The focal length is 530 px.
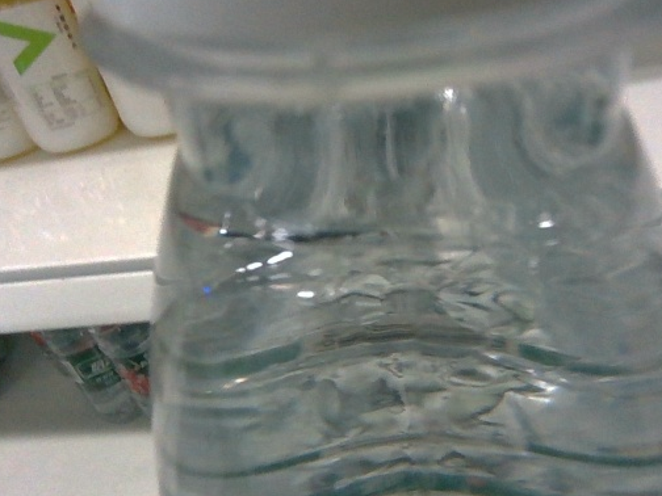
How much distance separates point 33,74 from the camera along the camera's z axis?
365mm

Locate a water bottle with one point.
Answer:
(431,326)

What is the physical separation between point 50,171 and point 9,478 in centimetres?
36.0

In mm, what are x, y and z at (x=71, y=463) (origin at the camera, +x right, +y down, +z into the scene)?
(-266, 223, 544)

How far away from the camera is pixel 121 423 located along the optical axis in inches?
22.46

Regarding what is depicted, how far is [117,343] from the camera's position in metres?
0.476

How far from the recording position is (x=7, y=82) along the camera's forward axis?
0.370 meters

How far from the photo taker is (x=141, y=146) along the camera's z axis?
1.260 feet

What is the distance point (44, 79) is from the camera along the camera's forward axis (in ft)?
1.207

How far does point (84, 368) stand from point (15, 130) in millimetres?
233

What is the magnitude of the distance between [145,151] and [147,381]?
0.783 ft

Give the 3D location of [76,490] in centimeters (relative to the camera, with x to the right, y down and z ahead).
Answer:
(-24.8, 23.8, 51.6)

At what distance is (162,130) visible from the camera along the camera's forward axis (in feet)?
1.263

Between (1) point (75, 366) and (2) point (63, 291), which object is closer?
(2) point (63, 291)

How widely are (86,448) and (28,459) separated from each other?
0.063 m

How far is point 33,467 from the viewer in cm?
55.0

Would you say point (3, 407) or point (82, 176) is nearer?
point (82, 176)
